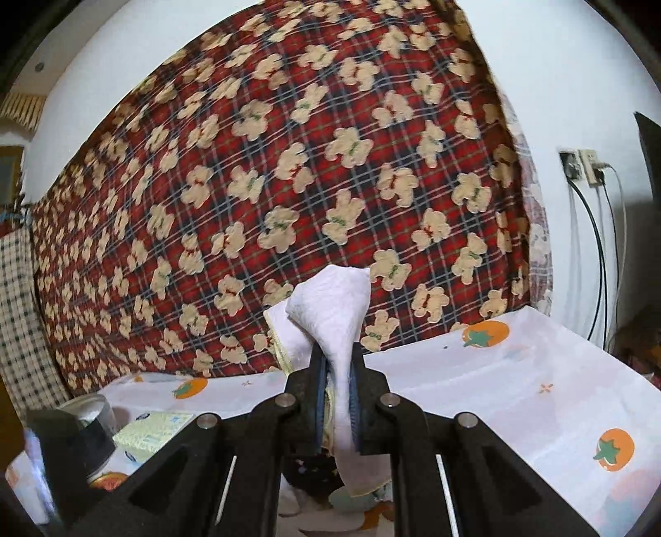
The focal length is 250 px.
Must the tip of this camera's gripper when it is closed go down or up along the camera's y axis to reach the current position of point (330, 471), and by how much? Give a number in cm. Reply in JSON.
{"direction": "down", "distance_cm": 13.1}

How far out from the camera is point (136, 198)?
0.40m

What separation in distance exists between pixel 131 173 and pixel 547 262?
882 mm

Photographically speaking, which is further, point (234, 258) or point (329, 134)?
point (234, 258)

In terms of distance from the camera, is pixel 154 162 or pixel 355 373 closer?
pixel 355 373

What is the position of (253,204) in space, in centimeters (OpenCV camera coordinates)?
(-13.1, -13.2, 38.7)

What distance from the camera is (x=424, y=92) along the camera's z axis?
33.3cm

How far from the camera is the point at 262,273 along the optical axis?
0.41 meters

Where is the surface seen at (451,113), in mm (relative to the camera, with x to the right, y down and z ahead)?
(208, -303, 337)

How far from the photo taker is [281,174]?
36.8 centimetres

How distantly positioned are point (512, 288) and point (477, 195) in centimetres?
18.5

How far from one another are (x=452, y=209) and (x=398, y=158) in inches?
4.87

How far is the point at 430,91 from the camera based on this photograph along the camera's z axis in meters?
0.33

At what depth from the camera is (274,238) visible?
1.298 ft

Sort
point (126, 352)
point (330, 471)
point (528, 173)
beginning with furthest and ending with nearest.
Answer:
point (126, 352)
point (528, 173)
point (330, 471)

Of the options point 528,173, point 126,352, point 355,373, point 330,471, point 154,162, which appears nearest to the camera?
point 355,373

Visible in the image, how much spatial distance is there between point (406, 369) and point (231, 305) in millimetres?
319

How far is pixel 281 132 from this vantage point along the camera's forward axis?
36.1 centimetres

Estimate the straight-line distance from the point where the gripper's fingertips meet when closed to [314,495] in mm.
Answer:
168

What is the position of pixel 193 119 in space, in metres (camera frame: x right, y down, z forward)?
(-0.270, -0.319, 0.357)

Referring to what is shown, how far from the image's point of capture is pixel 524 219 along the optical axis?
1.116ft

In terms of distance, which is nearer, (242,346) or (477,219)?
(477,219)

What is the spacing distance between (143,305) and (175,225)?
0.21 metres

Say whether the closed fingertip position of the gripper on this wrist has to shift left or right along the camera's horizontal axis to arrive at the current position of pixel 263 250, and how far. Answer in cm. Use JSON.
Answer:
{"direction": "left", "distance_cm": 11.6}

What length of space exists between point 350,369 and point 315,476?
6.38 inches

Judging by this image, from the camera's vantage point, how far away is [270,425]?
0.07 meters

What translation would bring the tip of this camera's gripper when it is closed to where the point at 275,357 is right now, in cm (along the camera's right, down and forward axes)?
(-11.6, 10.6, 34.9)
